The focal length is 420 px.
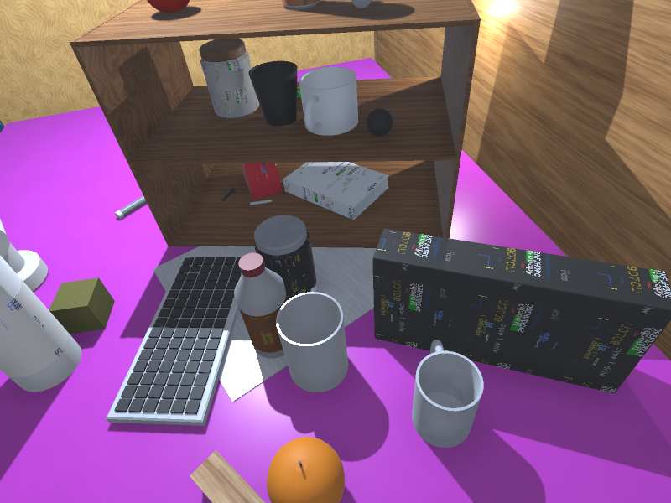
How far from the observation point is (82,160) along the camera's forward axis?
1.074 metres

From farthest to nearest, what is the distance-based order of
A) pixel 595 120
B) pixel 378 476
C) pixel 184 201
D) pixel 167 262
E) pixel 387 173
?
pixel 387 173 → pixel 184 201 → pixel 167 262 → pixel 595 120 → pixel 378 476

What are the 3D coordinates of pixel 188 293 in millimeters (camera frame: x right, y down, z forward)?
(-239, 69, 683)

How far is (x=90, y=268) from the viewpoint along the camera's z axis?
0.774 metres

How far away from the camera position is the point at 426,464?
1.588ft

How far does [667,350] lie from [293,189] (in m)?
0.671

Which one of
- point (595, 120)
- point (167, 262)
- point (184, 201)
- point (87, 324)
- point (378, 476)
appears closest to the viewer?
point (378, 476)

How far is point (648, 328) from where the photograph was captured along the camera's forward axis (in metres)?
0.438

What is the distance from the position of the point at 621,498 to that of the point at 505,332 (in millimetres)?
200

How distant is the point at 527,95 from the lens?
0.746 m

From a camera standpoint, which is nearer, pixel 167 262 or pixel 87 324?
pixel 87 324

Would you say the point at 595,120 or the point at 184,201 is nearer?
the point at 595,120

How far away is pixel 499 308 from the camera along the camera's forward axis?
488mm

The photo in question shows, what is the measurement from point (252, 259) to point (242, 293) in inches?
1.82

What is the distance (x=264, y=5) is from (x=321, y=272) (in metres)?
0.415

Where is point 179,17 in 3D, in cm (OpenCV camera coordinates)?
(-22.2, -33.4, 59.9)

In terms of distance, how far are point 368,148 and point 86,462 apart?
56.3 centimetres

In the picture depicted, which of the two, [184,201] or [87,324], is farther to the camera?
[184,201]

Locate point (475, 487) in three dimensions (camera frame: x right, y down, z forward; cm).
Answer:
(15.5, 26.0, 46.3)

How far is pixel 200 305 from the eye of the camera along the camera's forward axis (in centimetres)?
66.3

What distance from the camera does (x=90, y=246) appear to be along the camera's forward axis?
821 mm

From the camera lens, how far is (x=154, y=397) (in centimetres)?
55.4

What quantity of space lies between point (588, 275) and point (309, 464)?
1.166 feet
